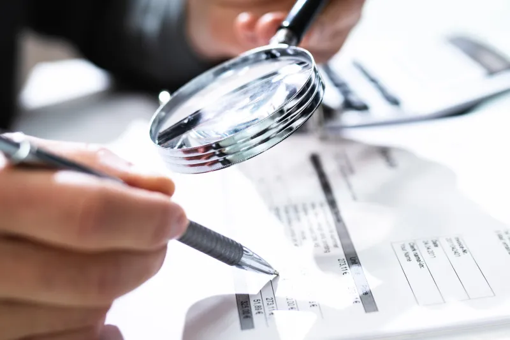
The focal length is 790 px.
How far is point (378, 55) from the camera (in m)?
0.499
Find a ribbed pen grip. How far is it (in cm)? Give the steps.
Location: (212, 243)
Endpoints: (186, 231), (241, 257)
Apparent size = √((241 - 186)² + (257 - 231)²) = 61 px
True size ≈ 2.3 cm
Distance from the camera = focal length × true size / apparent size = 790 × 2.3 / 61 = 29.8 cm
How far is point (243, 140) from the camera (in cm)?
31.5
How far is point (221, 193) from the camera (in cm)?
38.4
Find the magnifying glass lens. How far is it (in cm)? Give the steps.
Location: (236, 101)
Endpoints: (160, 141), (312, 64)
Apparent size = √((312 - 160)² + (141 - 64)²) = 170 px
True size ≈ 7.6 cm
Distance from the camera = focal length × true size / apparent size = 790 × 7.6 / 170 = 35.3 cm
